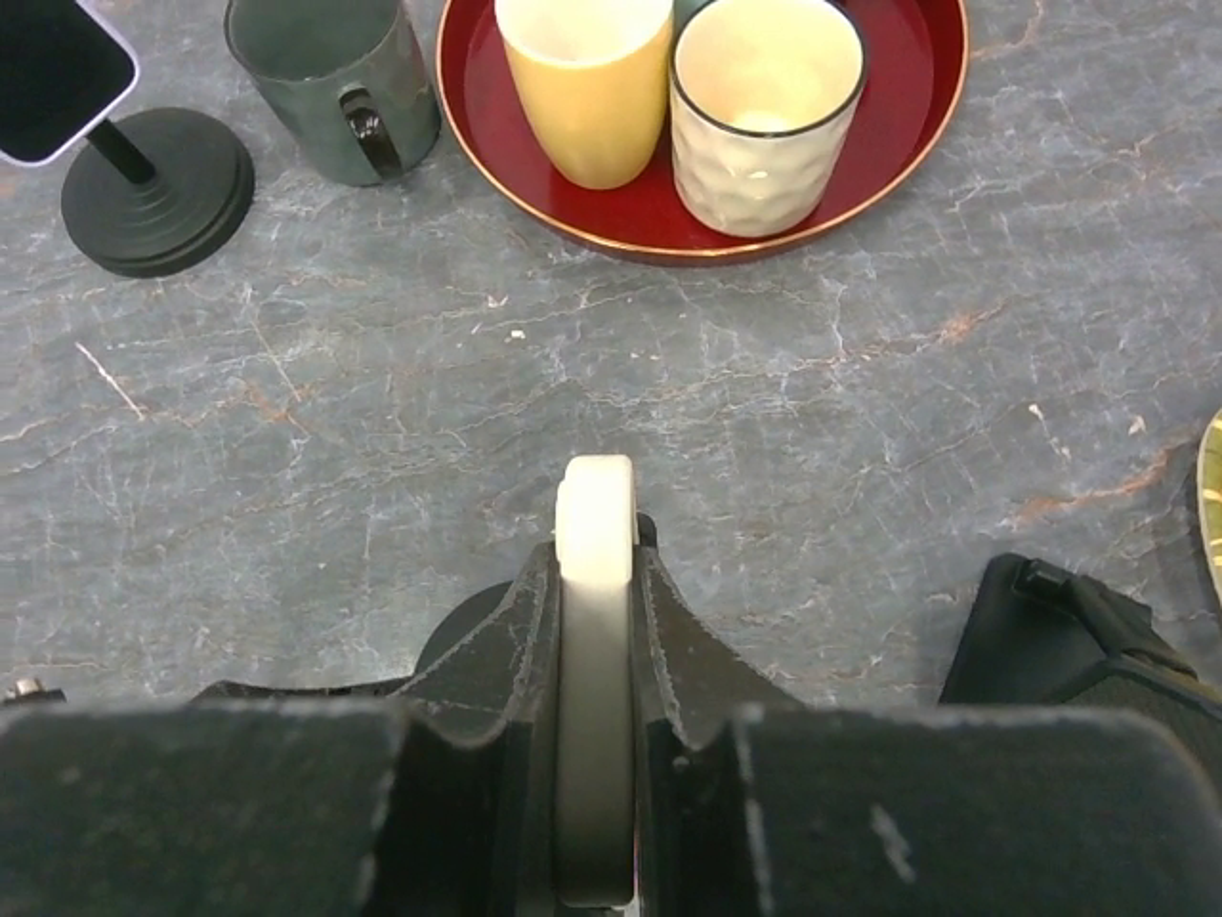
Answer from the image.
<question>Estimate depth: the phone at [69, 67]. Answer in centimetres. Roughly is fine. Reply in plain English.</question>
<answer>In camera coordinates, the phone at [69, 67] has a depth of 32 cm.</answer>
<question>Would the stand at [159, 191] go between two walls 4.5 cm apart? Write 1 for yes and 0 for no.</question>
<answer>0</answer>
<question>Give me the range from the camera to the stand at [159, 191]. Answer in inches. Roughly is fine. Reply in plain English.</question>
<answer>In this image, the depth of the stand at [159, 191] is roughly 17 in.</answer>
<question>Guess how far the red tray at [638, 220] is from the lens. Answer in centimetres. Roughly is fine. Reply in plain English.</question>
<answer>Relative to the camera, the red tray at [638, 220] sits at a depth of 41 cm.</answer>
